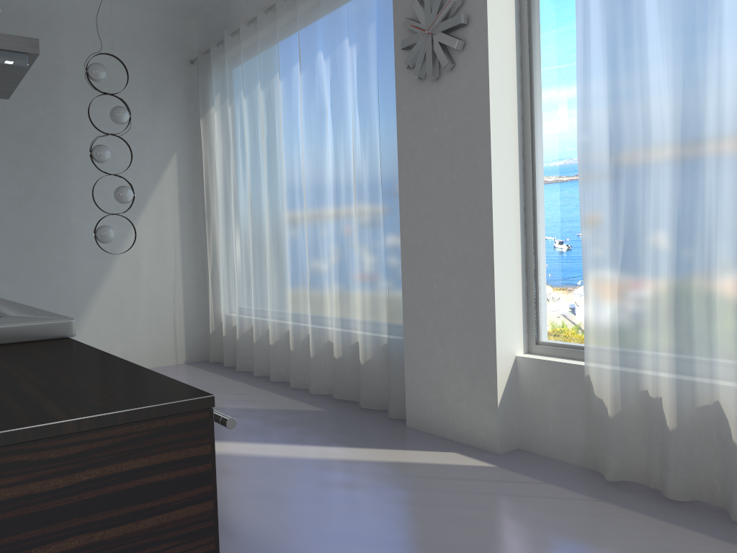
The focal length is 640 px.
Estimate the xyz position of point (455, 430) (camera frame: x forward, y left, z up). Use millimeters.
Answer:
(3586, -489, -865)

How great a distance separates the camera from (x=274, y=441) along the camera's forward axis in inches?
146

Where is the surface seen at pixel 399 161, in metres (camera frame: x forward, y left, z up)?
(3.86, -0.19, 0.69)

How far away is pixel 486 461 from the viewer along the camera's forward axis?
3227 mm

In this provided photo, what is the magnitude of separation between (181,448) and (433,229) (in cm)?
276

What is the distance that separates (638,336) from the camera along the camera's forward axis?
2.78 metres

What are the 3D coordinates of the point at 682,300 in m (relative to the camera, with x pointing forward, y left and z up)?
(2.57, -1.26, -0.10)

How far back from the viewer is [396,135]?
13.0 ft

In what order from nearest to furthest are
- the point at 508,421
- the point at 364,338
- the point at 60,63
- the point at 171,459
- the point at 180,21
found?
1. the point at 171,459
2. the point at 508,421
3. the point at 364,338
4. the point at 60,63
5. the point at 180,21

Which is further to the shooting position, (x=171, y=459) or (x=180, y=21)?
(x=180, y=21)

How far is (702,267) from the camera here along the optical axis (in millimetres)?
2536

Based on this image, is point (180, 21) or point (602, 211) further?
point (180, 21)

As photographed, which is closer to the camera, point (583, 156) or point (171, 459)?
point (171, 459)

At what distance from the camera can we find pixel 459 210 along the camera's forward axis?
3.47 metres

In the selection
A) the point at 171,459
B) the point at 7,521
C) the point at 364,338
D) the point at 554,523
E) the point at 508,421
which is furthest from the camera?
the point at 364,338

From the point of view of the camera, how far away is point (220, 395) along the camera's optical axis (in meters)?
4.98

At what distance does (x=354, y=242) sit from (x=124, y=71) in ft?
10.8

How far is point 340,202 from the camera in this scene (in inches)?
178

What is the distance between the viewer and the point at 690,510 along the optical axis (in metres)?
2.57

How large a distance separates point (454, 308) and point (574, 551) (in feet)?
5.03

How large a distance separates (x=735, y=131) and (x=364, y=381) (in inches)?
107

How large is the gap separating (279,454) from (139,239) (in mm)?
3555

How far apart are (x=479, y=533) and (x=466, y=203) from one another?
66.9 inches
